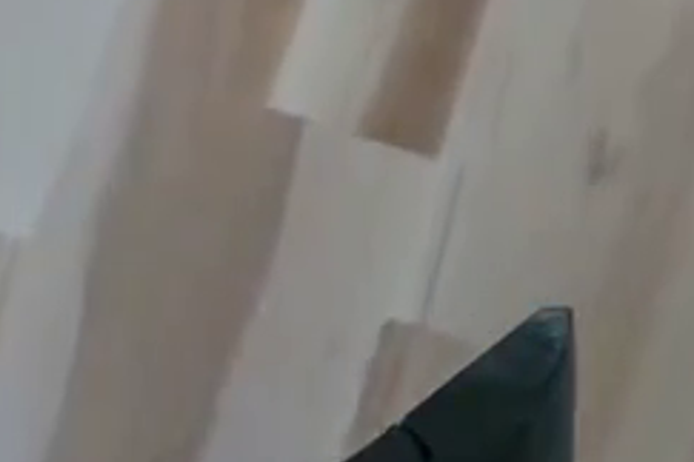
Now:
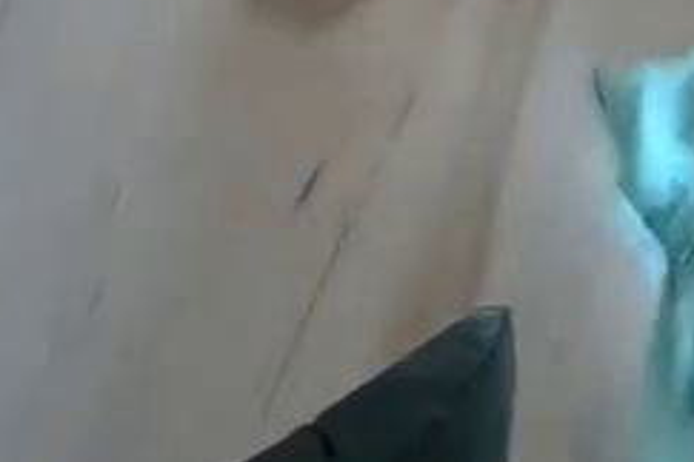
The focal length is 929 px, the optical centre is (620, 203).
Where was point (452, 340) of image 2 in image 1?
on the gripper
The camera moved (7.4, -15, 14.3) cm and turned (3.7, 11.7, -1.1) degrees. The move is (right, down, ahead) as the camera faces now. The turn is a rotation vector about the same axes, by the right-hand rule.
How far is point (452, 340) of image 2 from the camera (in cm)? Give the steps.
In image 1: it moves with the camera, so can't triangulate
Depth by eye ≈ 9.7 cm
